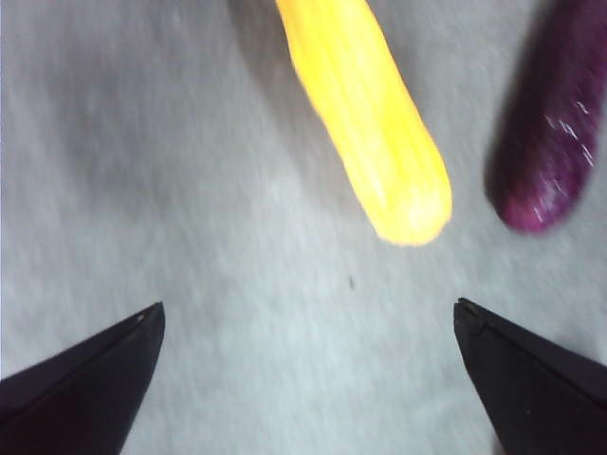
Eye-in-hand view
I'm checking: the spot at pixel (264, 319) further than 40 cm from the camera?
no
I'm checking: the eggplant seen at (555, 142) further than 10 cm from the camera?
yes
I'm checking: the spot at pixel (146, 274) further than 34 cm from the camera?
no
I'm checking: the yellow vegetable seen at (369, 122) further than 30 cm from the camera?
no
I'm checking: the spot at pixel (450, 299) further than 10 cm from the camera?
yes
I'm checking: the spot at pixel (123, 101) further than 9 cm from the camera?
yes
